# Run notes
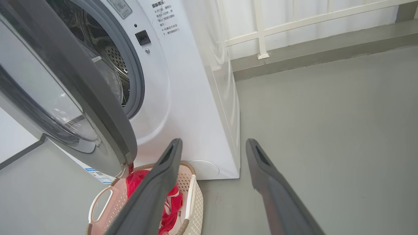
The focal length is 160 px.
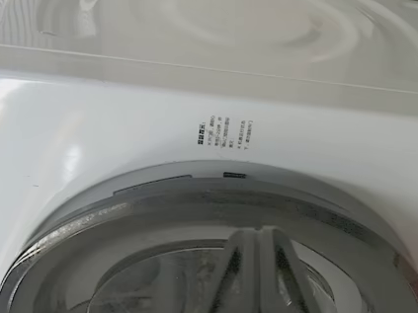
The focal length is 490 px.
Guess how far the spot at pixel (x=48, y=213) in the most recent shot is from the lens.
511 mm
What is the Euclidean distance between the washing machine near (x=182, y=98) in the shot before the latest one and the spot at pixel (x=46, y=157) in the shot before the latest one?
1493 mm
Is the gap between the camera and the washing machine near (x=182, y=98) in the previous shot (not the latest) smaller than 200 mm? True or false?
False
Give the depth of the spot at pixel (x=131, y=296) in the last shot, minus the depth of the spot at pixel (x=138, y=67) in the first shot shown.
213 mm
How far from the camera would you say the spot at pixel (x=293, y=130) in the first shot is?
651 mm
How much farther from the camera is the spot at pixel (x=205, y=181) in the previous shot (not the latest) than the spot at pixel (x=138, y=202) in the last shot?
141 mm
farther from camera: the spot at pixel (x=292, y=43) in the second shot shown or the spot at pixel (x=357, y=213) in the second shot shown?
The spot at pixel (x=292, y=43) in the second shot shown
